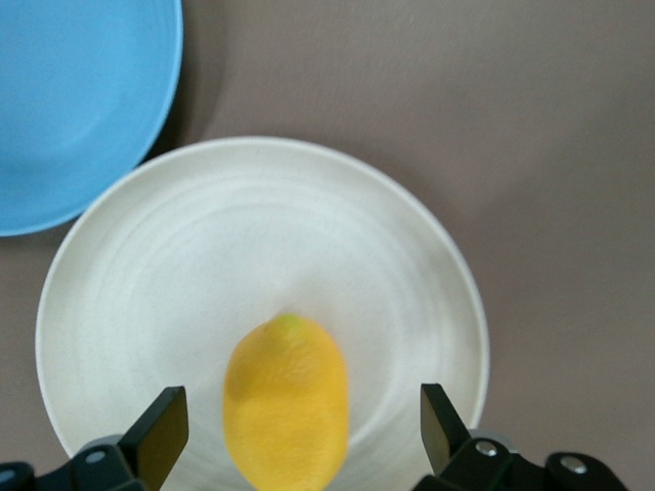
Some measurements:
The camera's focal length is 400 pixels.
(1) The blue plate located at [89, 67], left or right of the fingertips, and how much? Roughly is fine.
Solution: left: 112 millimetres
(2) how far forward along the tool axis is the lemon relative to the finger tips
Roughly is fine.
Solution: 16 millimetres
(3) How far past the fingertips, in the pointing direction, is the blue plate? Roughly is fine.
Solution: 56 millimetres
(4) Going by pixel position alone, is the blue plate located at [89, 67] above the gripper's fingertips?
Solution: yes
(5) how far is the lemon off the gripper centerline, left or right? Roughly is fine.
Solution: left: 10 millimetres
